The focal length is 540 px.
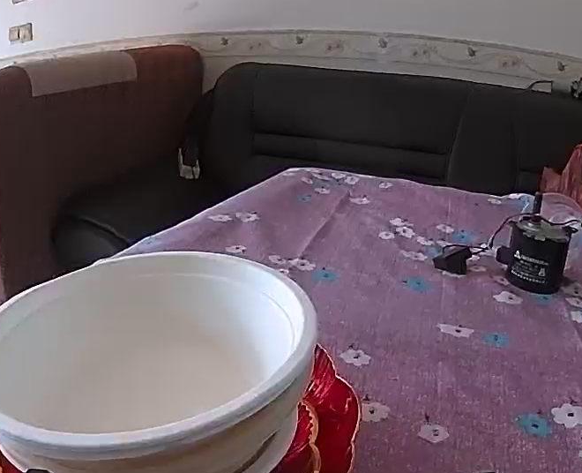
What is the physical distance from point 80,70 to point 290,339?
1.469 m

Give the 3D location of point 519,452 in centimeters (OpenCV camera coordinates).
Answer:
(13.9, 12.3, 28.4)

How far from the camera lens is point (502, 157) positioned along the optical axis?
146.3 cm

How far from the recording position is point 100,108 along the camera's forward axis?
60.17 inches

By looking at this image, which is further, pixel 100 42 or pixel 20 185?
pixel 100 42

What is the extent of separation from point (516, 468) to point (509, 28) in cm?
168.2

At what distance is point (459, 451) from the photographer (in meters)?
0.283

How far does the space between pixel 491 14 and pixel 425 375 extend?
63.92 inches

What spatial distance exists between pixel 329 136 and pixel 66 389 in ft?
4.901

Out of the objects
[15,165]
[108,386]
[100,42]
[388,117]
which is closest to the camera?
[108,386]

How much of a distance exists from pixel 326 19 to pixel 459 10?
0.468 m

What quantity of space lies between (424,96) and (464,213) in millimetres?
1017

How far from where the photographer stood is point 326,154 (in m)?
1.665

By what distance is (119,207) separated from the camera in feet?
4.773

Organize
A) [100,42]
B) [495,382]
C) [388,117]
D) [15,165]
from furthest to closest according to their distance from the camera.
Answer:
1. [100,42]
2. [388,117]
3. [15,165]
4. [495,382]

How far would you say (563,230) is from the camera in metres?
0.490

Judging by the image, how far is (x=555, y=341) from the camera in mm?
390

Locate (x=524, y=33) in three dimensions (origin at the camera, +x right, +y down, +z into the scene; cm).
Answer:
(76.7, -69.3, 159.3)

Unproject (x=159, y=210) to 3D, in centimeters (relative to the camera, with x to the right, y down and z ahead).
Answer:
(-36.8, -7.8, 149.4)

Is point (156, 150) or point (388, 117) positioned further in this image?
point (156, 150)

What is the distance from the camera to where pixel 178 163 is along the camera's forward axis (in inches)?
69.86

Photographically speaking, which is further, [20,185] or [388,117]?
[388,117]

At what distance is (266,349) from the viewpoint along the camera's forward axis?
0.812ft
